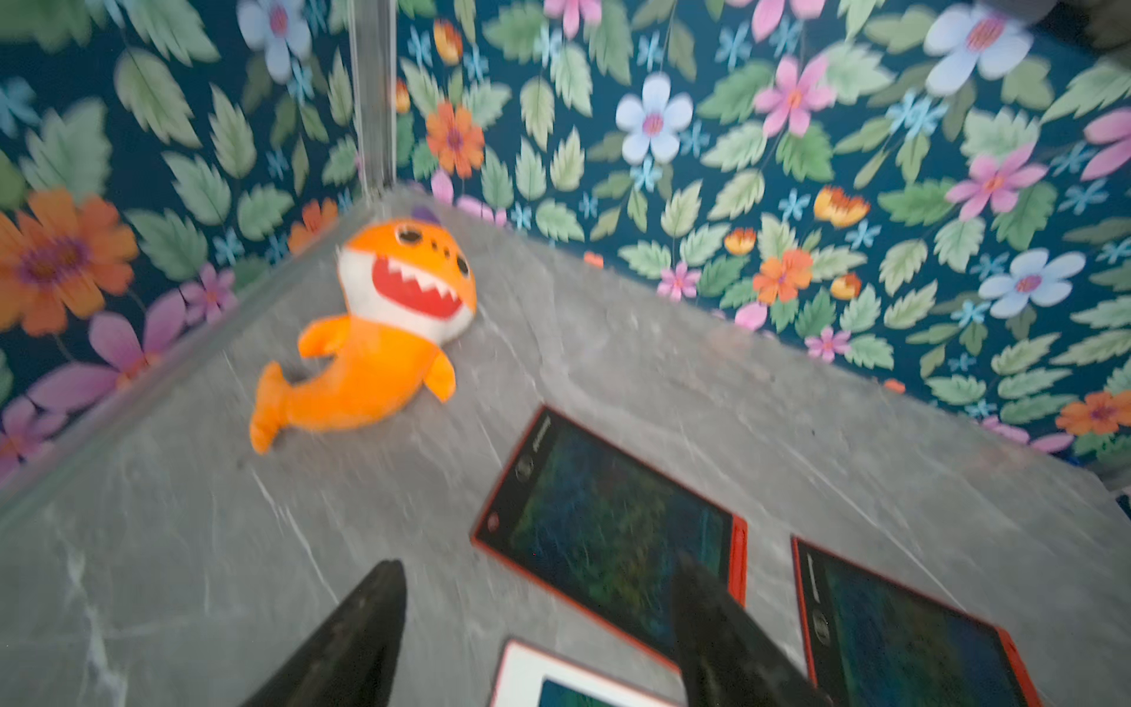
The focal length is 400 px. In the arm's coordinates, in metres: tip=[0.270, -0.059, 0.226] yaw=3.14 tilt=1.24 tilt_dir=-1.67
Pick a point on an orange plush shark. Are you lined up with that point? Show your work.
Orange plush shark: at (406, 276)
Spot straight below the gripper: (460, 684)
Error right in the image ≈ -0.093 m
Error up in the image ≈ 0.245 m
Image right, in the arm's axes = (cos(yaw), sin(yaw)) = (cos(3.14), sin(3.14)) = (-1.000, 0.002)
Image up, in the arm's axes = (-sin(yaw), cos(yaw)) = (-0.002, -1.000)
Move = error right × image right + error up × image up = -0.093 × (-1.000, 0.002) + 0.245 × (-0.002, -1.000) = (0.093, -0.245) m
Goal = tip + move = (0.270, -0.059) + (0.093, -0.245) = (0.363, -0.304) m
Distance to move = √(0.093² + (-0.245)²) = 0.262 m
Lined up (within 0.02 m)? 0.262 ≥ 0.02, so no
